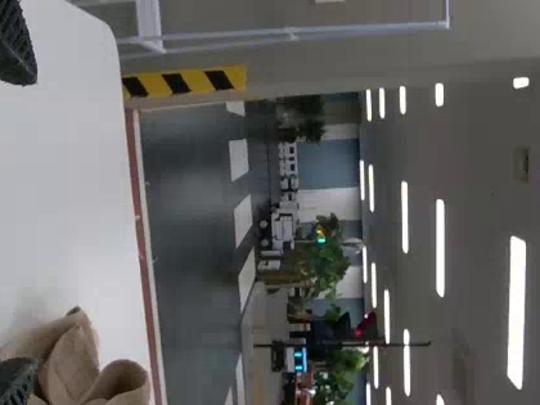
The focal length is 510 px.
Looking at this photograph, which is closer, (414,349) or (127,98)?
(127,98)

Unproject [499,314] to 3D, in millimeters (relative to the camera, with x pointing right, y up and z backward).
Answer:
(2112, -1035, -4720)

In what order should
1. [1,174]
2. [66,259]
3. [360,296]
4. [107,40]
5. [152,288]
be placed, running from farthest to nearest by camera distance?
[360,296] > [152,288] > [107,40] > [66,259] > [1,174]

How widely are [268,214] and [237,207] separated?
378.9 cm

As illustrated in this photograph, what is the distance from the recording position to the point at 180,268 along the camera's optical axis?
13.242 feet

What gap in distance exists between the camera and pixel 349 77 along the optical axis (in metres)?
2.221

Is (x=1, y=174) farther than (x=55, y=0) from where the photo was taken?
No

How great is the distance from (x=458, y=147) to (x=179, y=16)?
4.402 m

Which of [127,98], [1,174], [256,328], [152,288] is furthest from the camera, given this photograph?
[256,328]

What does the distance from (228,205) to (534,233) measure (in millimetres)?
3571

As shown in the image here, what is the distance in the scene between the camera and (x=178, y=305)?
3.933 metres

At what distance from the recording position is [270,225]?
10.170 meters

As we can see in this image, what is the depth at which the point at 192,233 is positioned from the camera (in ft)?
14.745

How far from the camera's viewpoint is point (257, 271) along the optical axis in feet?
30.064

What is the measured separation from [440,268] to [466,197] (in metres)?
1.341

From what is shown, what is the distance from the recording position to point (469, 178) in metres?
5.461

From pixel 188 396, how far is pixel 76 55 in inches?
154.64

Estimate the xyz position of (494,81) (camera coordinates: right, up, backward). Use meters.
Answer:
(1.989, 1.072, -4.618)

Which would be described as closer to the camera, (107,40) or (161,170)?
(107,40)

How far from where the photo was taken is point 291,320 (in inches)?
390.22

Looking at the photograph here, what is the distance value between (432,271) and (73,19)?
7258 millimetres

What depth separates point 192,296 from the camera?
4.372 meters

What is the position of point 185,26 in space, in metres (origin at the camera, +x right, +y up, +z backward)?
(-0.358, 0.747, -2.147)
